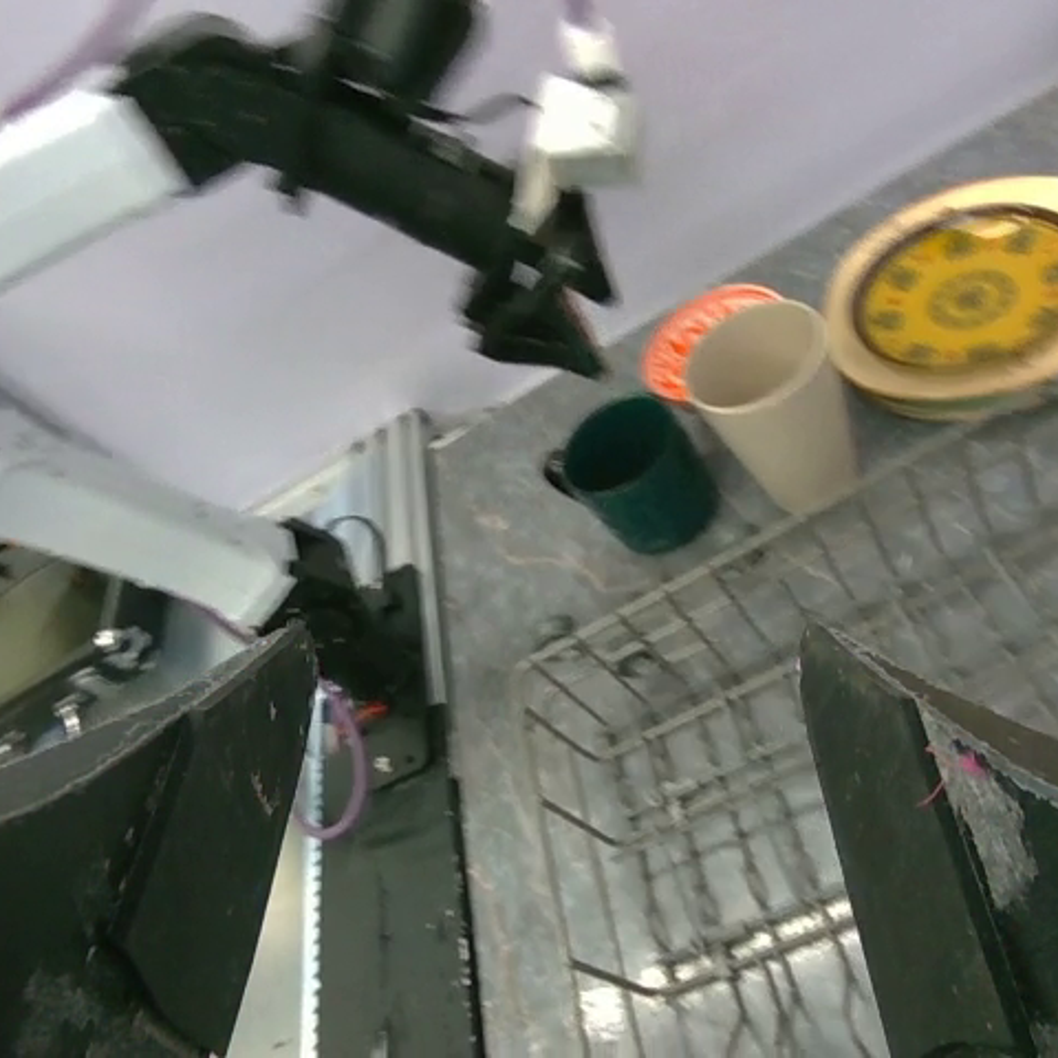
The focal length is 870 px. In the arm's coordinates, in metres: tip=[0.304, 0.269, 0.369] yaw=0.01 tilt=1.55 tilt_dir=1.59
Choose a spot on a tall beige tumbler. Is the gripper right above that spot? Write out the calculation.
Tall beige tumbler: at (794, 408)
Going straight down, the gripper lands at: (914, 1008)
Gap right in the picture ≈ 0.025 m, ignoring height (the point only appears left of the landing spot because of the viewpoint)
Gap up in the picture ≈ 0.282 m
Picture right, in the arm's axes = (cos(yaw), sin(yaw)) = (cos(0.01), sin(0.01)) = (1.000, 0.010)
Picture up, in the arm's axes = (-sin(yaw), cos(yaw)) = (-0.010, 1.000)
Move = gap right × picture right + gap up × picture up = 0.025 × (1.000, 0.010) + 0.282 × (-0.010, 1.000) = (0.022, 0.282) m
New position = tip + move = (0.304, 0.269) + (0.022, 0.282) = (0.326, 0.551) m
Length of the move = √(0.022² + 0.282²) = 0.283 m
Lined up (within 0.02 m)? 0.283 ≥ 0.02, so no
